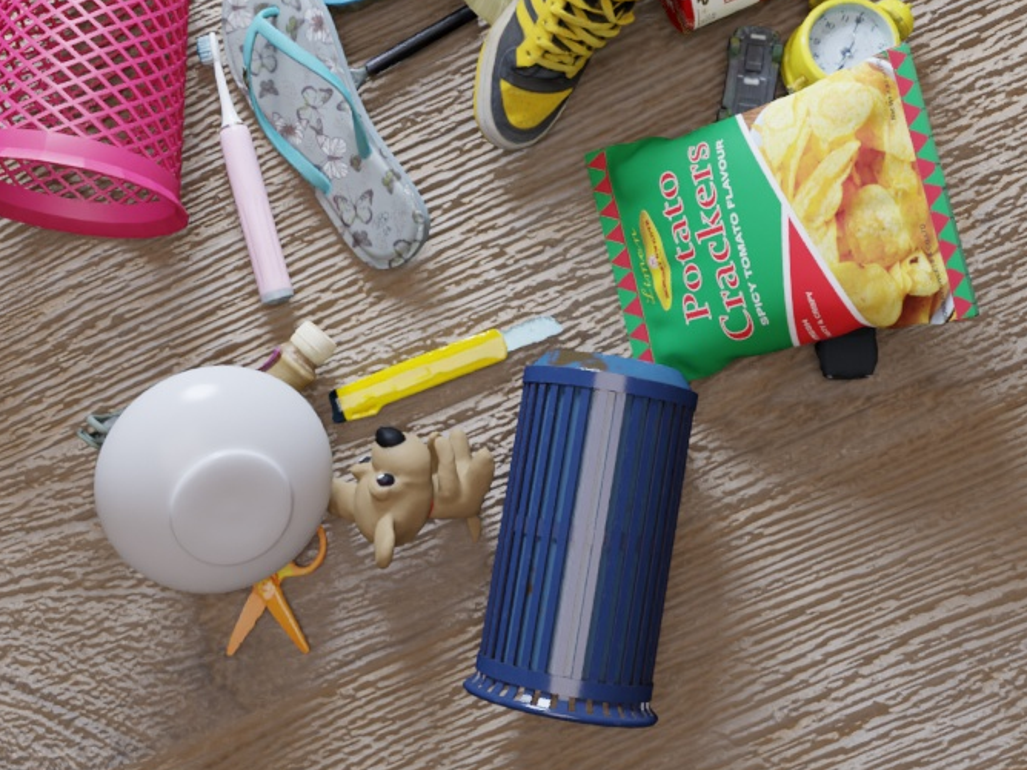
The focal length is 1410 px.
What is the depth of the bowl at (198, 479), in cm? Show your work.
Opposite edges: (93, 479), (331, 479)
True size parallel to the image plane ≈ 17.2 cm
Size in pixels = 331 - 93 = 238 px
Distance = focal length × true size / size in pixels = 1410 × 17.2 / 238 = 101.9 cm
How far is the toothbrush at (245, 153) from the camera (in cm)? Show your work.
Opposite edges: (207, 35), (279, 304)
True size parallel to the image plane ≈ 21.9 cm
Size in pixels = √((279 - 207)² + (304 - 35)²) = 278 px
Distance = focal length × true size / size in pixels = 1410 × 21.9 / 278 = 111.1 cm
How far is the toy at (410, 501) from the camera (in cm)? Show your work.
Opposite edges: (331, 490), (489, 490)
True size parallel to the image plane ≈ 11.8 cm
Size in pixels = 489 - 331 = 158 px
Distance = focal length × true size / size in pixels = 1410 × 11.8 / 158 = 105.3 cm
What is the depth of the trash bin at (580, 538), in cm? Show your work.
Opposite edges: (615, 355), (561, 719)
True size parallel to the image plane ≈ 26.6 cm
Size in pixels = √((615 - 561)² + (719 - 355)²) = 368 px
Distance = focal length × true size / size in pixels = 1410 × 26.6 / 368 = 101.9 cm
